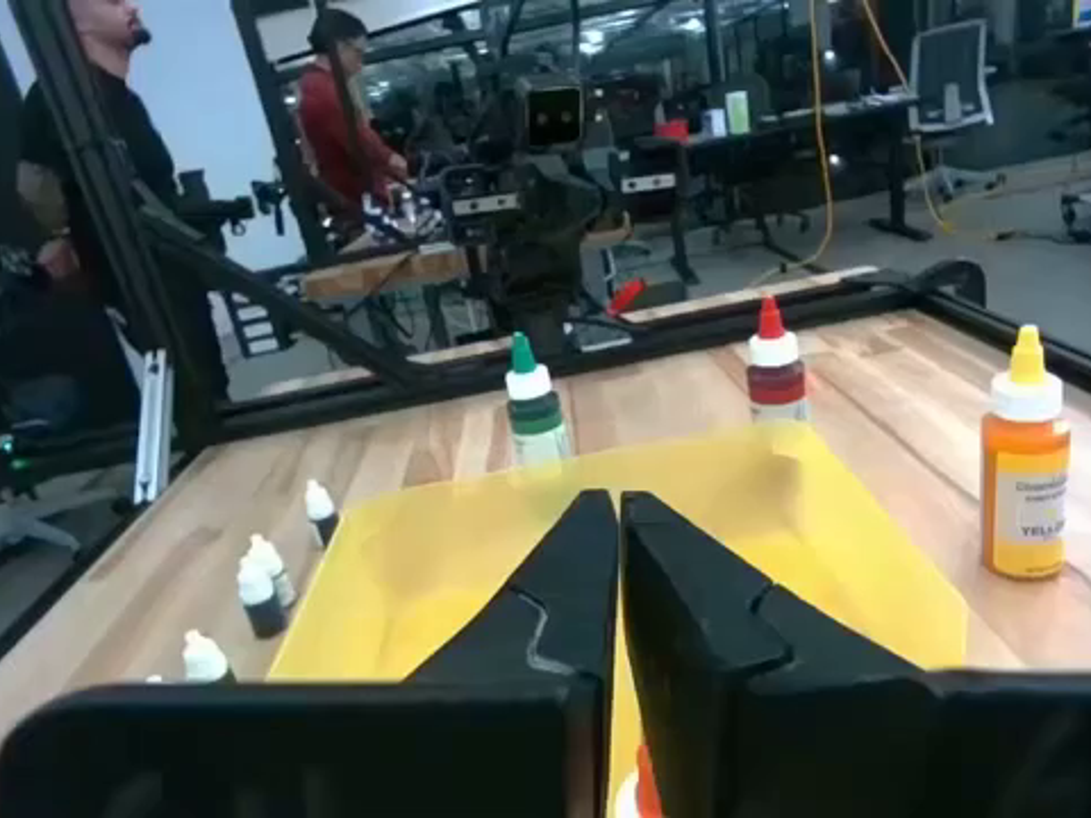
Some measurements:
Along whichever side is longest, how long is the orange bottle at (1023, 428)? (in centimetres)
11.9 cm
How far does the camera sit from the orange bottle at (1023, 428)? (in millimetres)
321 mm
